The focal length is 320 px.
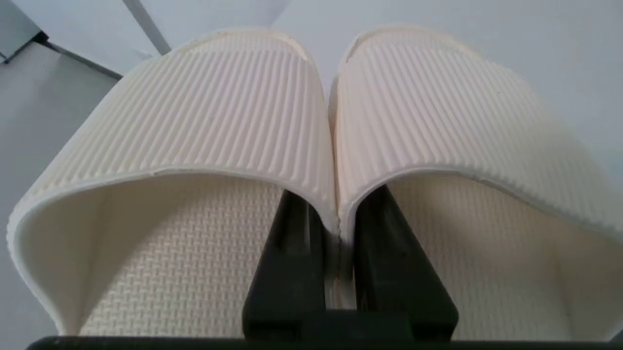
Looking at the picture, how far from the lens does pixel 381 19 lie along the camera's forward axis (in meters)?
0.349

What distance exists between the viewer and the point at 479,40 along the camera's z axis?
1.016ft

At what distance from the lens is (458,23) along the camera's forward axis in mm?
324
